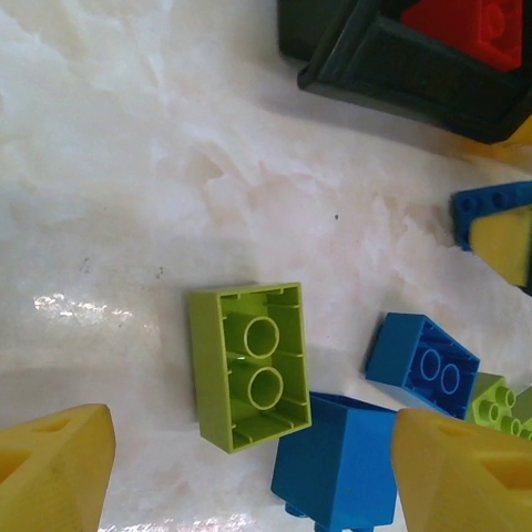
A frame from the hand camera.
fingertip-to-tall blue brick at (474,204) displacement (m; positive means left and up and forward) = [-0.11, 0.00, 0.14]
the lime brick at (248,327) range from camera (m) = 0.14
